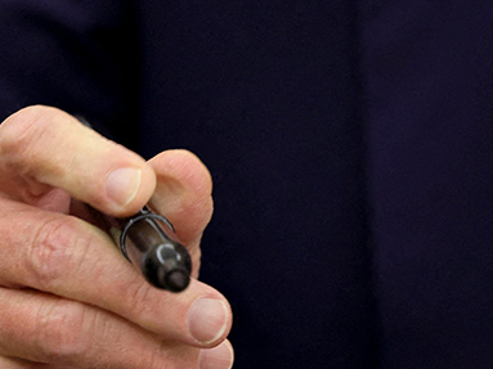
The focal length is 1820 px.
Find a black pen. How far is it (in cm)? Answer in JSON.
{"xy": [153, 250], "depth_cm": 55.4}
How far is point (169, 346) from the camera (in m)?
0.617
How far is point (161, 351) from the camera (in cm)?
61.6
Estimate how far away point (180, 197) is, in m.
0.595
